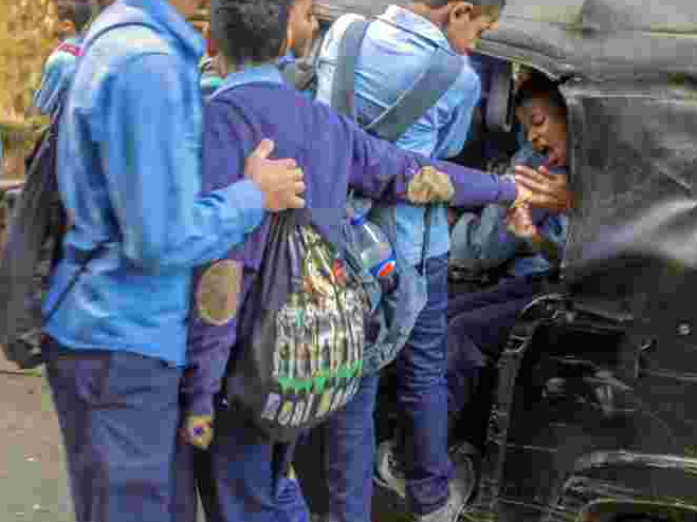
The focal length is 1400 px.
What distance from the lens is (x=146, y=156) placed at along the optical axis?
2.82m

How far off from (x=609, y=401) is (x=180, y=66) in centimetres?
166

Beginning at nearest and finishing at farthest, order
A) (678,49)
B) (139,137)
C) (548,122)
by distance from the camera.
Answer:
(139,137) < (678,49) < (548,122)

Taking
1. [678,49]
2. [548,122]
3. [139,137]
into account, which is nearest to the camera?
[139,137]

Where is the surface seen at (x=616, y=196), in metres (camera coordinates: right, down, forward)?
(0.73, -0.18, 3.83)

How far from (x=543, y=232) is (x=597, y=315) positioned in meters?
0.62

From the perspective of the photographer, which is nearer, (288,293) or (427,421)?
(288,293)

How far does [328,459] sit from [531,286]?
3.48 feet

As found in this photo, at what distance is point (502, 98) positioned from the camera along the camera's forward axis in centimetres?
491

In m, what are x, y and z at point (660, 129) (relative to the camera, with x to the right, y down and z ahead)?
(0.83, -0.35, 3.74)

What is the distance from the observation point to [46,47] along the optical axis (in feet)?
33.8

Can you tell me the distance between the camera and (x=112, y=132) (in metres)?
2.84

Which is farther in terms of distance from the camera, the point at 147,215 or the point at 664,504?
the point at 664,504

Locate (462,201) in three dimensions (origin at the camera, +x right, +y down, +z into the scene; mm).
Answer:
(324, -170, 3977)

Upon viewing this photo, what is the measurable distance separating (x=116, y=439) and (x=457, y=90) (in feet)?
5.56

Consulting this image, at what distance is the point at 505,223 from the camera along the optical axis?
186 inches

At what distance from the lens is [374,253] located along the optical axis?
3.93 meters

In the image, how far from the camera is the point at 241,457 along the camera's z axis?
10.9 feet

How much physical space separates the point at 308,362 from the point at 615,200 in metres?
1.10

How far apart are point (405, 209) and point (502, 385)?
0.59 m

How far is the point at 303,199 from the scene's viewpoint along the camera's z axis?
10.8 feet

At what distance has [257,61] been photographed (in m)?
3.34

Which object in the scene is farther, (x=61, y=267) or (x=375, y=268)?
(x=375, y=268)
